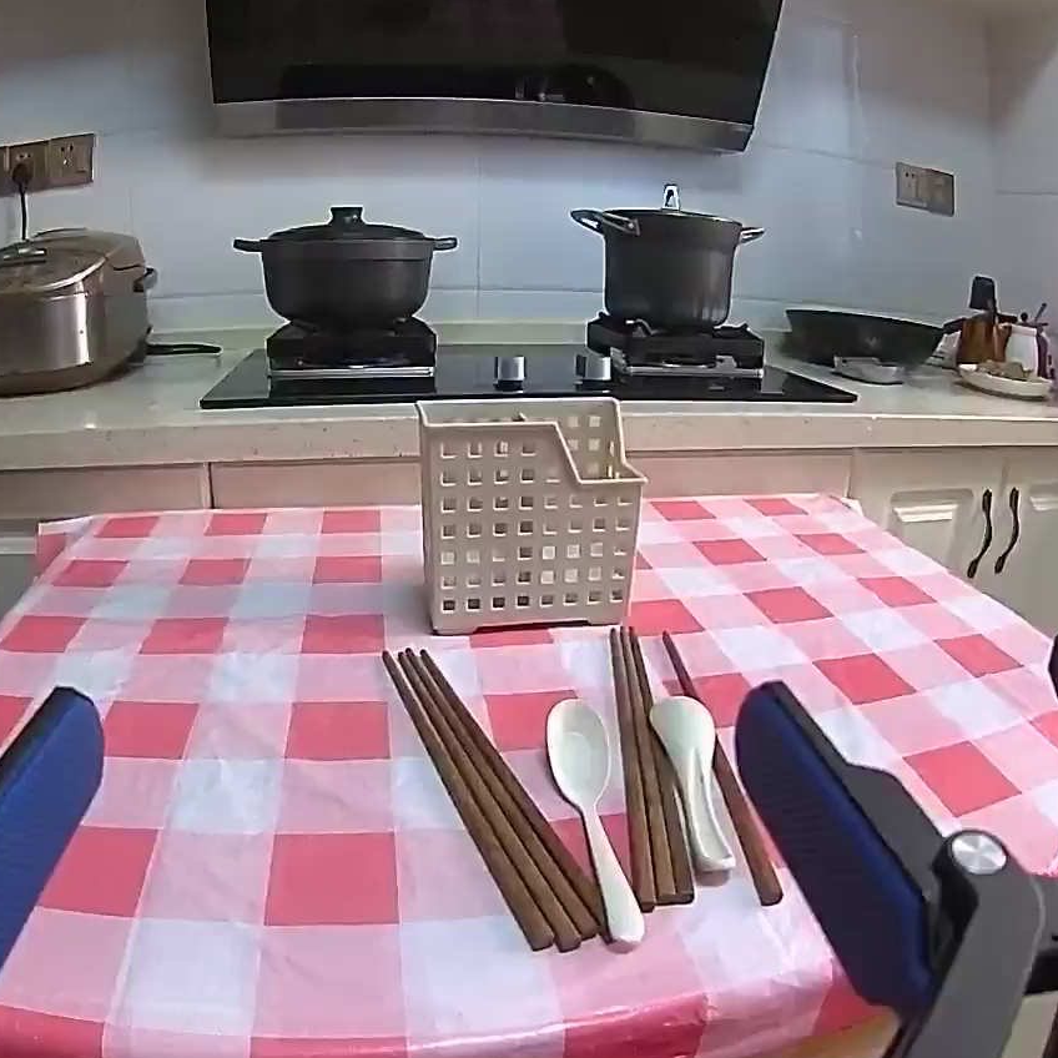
* **the white slotted utensil basket measured width (centimetres):** 14.6
* **viewer distance to the white spoon (centimetres):** 34.5
